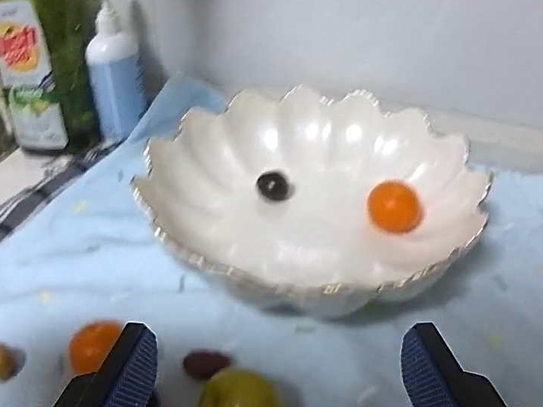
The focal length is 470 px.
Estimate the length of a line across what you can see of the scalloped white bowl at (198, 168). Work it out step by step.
Real span ~ 26.4 cm
Edge pixels: (133, 190), (487, 213)
Span in the image = sqrt((487 - 133)**2 + (213 - 190)**2) = 355 px
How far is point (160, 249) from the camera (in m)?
0.37
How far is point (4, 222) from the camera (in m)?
0.40
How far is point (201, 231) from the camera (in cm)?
37.6
